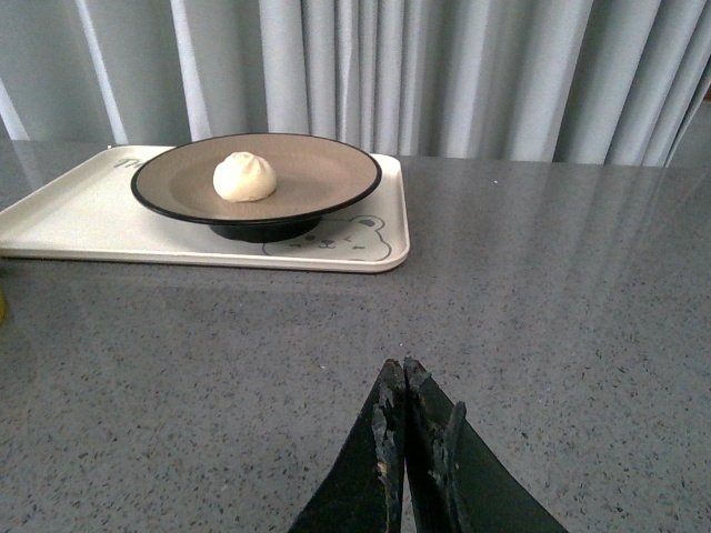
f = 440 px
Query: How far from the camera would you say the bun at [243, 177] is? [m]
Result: 0.406 metres
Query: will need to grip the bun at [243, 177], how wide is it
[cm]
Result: 5.8 centimetres
